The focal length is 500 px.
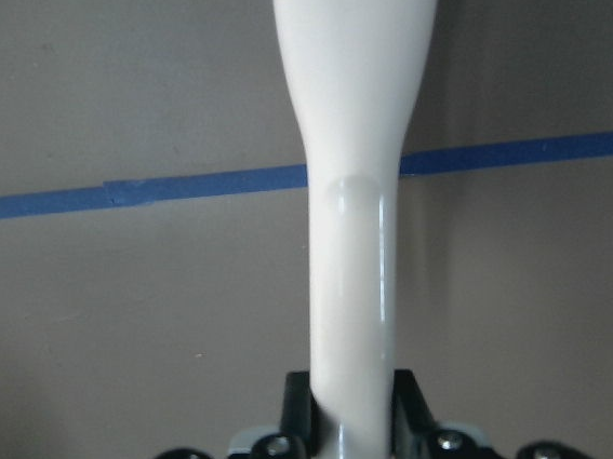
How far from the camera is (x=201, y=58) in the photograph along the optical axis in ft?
0.572

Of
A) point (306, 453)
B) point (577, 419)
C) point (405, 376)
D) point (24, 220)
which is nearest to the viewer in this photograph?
point (306, 453)

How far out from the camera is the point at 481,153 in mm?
191

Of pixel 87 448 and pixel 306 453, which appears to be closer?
pixel 306 453

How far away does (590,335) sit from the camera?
0.235m

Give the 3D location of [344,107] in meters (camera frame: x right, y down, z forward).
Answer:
(0.010, -0.031, 0.127)

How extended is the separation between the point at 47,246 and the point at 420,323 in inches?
6.59

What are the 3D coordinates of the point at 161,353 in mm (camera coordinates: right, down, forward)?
(-69, 59, 242)

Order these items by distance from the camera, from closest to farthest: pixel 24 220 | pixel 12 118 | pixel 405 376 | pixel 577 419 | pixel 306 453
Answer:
pixel 306 453, pixel 405 376, pixel 12 118, pixel 24 220, pixel 577 419

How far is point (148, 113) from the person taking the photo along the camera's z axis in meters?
0.185

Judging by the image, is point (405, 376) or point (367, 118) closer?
point (367, 118)

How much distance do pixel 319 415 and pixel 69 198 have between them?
133mm

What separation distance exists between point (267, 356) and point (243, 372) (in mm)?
15

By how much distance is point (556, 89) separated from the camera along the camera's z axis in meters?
0.178

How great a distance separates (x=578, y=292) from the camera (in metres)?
0.223

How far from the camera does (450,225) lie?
20.7 centimetres

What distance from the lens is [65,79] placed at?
0.179 m

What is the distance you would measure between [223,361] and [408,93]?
0.542ft

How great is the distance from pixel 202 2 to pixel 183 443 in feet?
0.727

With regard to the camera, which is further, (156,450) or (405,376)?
(156,450)

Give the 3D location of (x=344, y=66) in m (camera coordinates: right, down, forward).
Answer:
(0.009, -0.041, 0.124)

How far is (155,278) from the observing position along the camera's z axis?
221mm

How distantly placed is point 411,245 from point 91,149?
134mm
